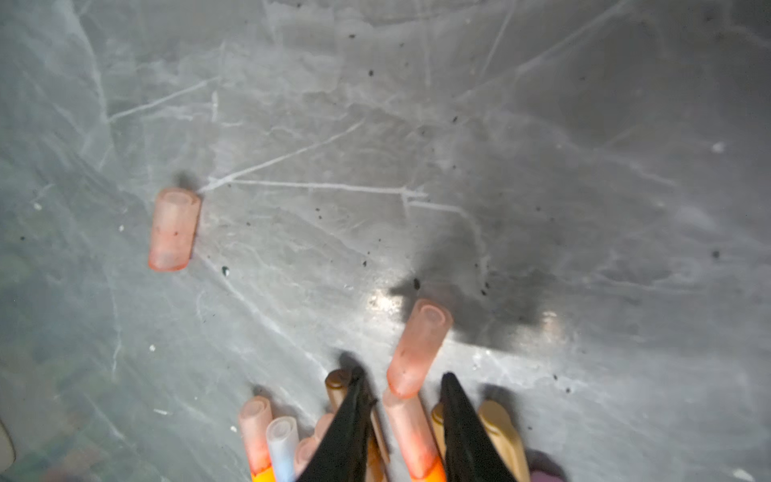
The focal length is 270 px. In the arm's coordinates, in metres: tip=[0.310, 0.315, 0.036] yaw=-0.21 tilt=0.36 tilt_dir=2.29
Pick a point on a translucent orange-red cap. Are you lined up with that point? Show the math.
Translucent orange-red cap: pixel (419, 346)
Where the gripper would land: (404, 372)
Error right in the picture ≈ 0.004 m
Error up in the picture ≈ 0.010 m
Picture right, in the arm's axes = (cos(yaw), sin(yaw)) = (cos(-0.21), sin(-0.21)) = (0.978, -0.208)
Picture up, in the arm's axes = (-sin(yaw), cos(yaw)) = (0.208, 0.978)
Move = error right × picture right + error up × picture up = 0.004 × (0.978, -0.208) + 0.010 × (0.208, 0.978) = (0.006, 0.009) m
Target = tip + move = (0.310, 0.315) + (0.006, 0.009) = (0.316, 0.324) m
Length of the move = √(0.006² + 0.009²) = 0.011 m
Lined up (within 0.02 m)? 0.011 < 0.02, so yes
